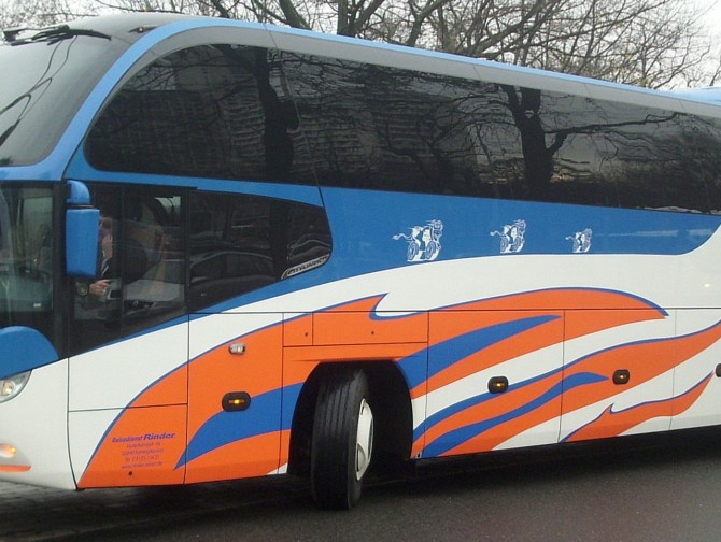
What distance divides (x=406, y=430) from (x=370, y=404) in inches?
14.1

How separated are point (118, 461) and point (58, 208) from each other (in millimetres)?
1699

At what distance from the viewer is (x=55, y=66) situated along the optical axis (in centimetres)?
786

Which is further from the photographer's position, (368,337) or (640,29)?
(640,29)

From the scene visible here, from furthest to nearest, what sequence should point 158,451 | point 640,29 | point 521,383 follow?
point 640,29, point 521,383, point 158,451

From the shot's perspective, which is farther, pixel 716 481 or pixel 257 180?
pixel 716 481

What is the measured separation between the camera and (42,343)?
23.9 feet

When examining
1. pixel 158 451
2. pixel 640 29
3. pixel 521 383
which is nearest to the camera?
pixel 158 451

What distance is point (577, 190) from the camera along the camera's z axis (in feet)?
35.1

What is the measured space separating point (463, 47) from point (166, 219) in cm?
1105

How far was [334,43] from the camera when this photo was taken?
9.11 m

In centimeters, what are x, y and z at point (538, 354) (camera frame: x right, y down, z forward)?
(157, 74, 1034)

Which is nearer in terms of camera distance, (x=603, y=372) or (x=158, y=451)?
(x=158, y=451)

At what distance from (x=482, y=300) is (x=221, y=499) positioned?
2.73 m

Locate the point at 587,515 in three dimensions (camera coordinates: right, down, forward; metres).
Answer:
(1.73, 1.87, 8.90)

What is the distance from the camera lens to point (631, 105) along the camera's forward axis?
11412 mm

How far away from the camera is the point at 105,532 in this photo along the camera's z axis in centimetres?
802

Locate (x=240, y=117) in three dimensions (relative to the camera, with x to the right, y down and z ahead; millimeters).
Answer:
(-847, -1080, 8328)

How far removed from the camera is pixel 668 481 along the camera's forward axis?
1067cm

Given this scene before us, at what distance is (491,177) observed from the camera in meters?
10.00

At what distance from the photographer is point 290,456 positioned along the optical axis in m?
8.75

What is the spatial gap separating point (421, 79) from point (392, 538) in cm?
382

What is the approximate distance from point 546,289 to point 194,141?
3.78 metres
